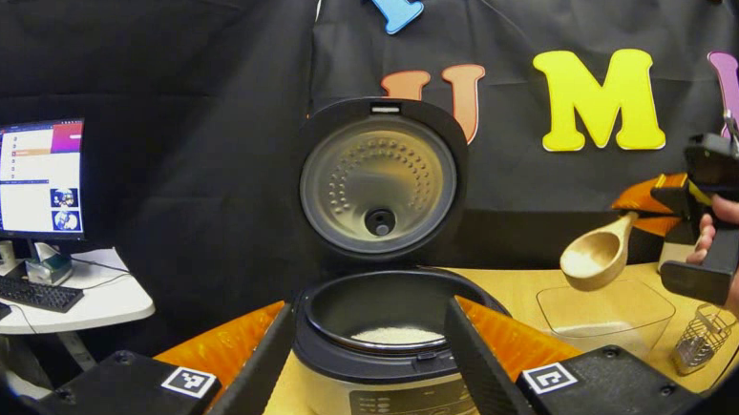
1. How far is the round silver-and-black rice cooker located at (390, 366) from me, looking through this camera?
about 19.5 centimeters
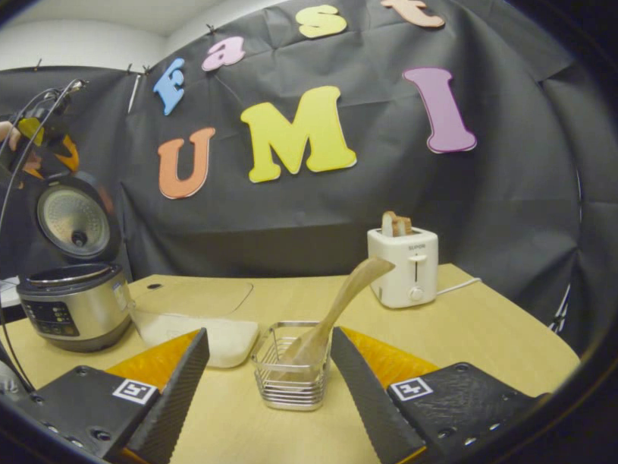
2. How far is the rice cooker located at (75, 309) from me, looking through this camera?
about 26.3 centimeters
